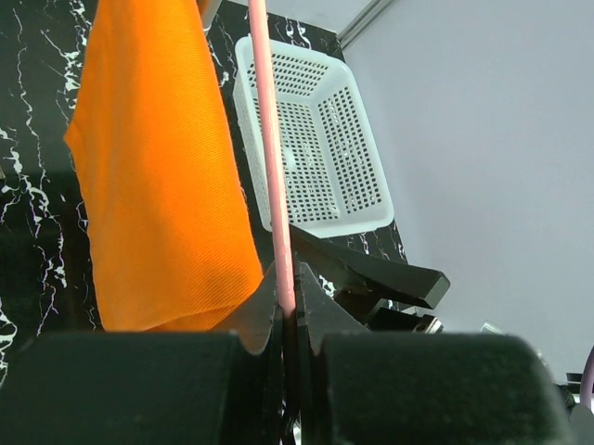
distance from camera to the orange cloth at pixel (159, 185) (centimetres): 18.6
the spot at pixel (544, 58) depth estimate (centimetres): 60.5
the spot at pixel (43, 320) distance from viewpoint (centimetres): 42.1
the spot at pixel (32, 14) depth value (centimetres): 51.1
the spot at pixel (349, 127) distance from viewpoint (centimetres): 72.8
the spot at pixel (574, 58) compared to the spot at pixel (260, 28), nearer: spot at pixel (260, 28)
